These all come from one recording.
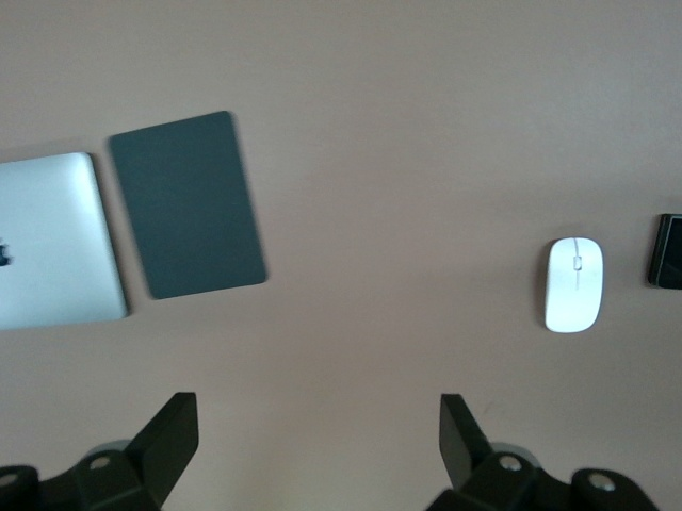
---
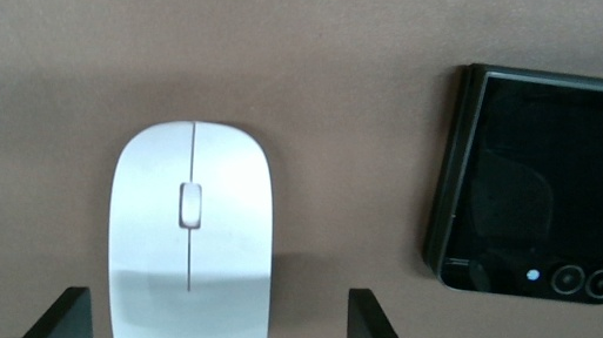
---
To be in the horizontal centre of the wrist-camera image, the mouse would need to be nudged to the right.
